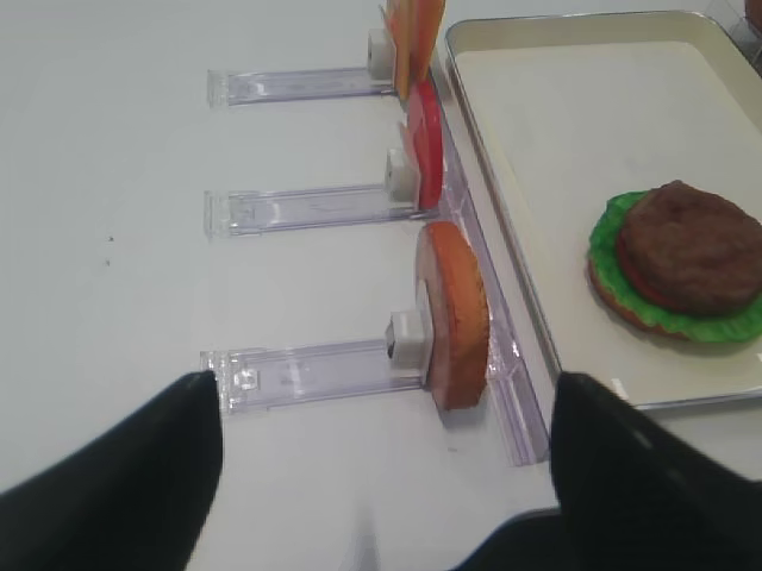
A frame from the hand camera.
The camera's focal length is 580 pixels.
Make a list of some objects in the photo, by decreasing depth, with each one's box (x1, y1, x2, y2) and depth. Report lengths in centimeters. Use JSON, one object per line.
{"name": "white tray", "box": [448, 12, 762, 408], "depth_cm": 47.8}
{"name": "orange toy cheese slice", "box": [386, 0, 413, 101], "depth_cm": 44.9}
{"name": "red toy tomato slice", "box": [407, 79, 444, 209], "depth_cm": 35.7}
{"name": "red toy tomato slice", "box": [616, 233, 683, 313], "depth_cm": 35.4}
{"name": "brown toy burger patty", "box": [618, 181, 762, 316], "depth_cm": 34.8}

